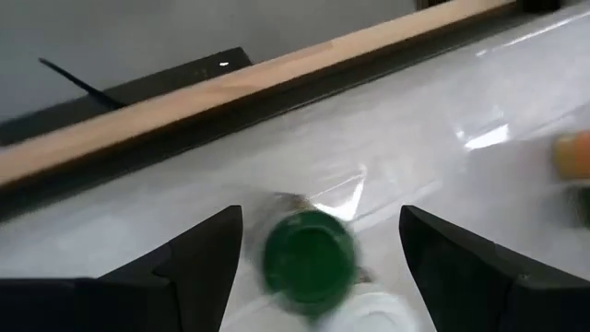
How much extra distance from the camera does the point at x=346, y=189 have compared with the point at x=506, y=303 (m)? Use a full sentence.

Along the depth axis, the point at x=346, y=189 lies beyond the point at x=506, y=303 by 0.183 meters.

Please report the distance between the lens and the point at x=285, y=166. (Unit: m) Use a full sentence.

The image puts the point at x=285, y=166 at a depth of 0.234 meters.

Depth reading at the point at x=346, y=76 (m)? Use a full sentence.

The distance between the lens and the point at x=346, y=76 is 0.242 meters.

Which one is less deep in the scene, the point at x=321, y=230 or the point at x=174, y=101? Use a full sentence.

Weighing the point at x=321, y=230 against the point at x=174, y=101 for camera distance, the nearer is the point at x=321, y=230.

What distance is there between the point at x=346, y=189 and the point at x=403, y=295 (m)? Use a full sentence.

The straight-line distance between the point at x=346, y=189 and the point at x=403, y=295 is 0.102 meters.

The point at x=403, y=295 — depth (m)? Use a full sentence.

The range from the camera to the point at x=403, y=295 is 0.248 meters.

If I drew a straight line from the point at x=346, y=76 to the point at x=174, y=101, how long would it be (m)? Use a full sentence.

The real-world distance between the point at x=346, y=76 and the point at x=174, y=101 is approximately 0.133 meters.

